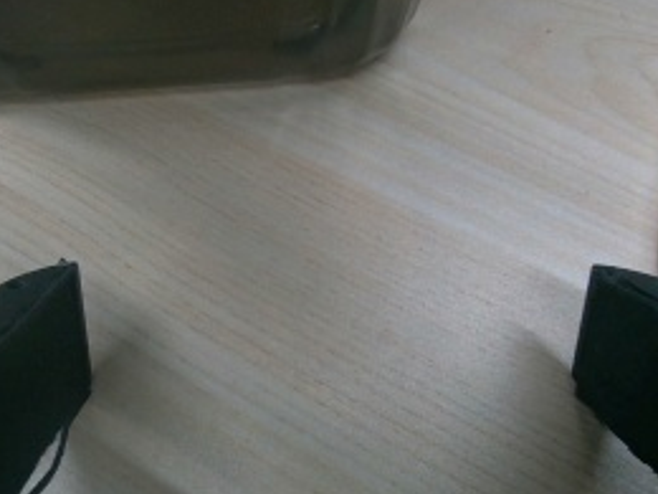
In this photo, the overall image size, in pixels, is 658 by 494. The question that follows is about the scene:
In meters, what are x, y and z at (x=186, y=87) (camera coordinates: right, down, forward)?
(-0.035, -0.039, 0.131)

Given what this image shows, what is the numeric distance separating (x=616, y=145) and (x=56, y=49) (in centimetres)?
12.7

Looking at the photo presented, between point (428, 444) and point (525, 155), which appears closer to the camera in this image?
point (428, 444)

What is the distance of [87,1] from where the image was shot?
102 mm

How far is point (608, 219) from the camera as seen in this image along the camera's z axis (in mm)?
123

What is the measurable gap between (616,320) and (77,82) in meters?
0.118

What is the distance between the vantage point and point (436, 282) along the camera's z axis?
0.113 meters

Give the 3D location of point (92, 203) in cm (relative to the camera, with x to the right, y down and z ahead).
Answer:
(-5.1, -0.9, 11.5)

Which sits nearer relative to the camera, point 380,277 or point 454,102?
point 380,277

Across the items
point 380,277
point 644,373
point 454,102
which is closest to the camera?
point 644,373

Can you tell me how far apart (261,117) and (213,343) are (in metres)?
0.056

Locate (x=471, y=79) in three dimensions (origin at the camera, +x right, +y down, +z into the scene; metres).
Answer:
(0.035, -0.041, 0.139)

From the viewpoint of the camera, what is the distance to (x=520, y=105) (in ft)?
0.447

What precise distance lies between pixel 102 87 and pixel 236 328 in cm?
6.7

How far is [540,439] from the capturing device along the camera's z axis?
0.328 ft

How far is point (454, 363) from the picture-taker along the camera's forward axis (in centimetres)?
10.5

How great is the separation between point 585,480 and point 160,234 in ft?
0.299

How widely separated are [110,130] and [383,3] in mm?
68

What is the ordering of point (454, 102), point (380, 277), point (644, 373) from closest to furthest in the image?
point (644, 373) → point (380, 277) → point (454, 102)

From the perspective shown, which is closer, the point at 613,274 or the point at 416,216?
the point at 613,274

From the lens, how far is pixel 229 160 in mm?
123

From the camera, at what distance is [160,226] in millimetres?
113

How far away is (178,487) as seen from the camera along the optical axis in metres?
0.090
